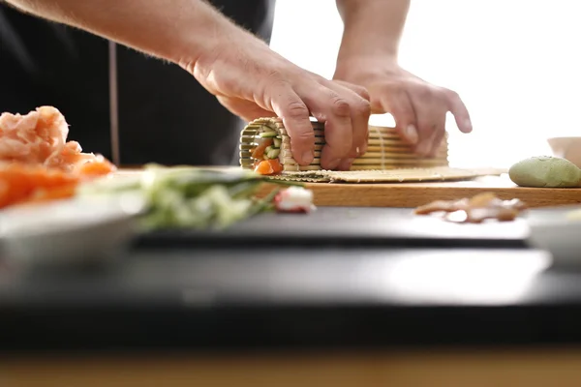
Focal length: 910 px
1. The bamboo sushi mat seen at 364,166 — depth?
94.5 cm
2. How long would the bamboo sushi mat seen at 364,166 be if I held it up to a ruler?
27.0 cm
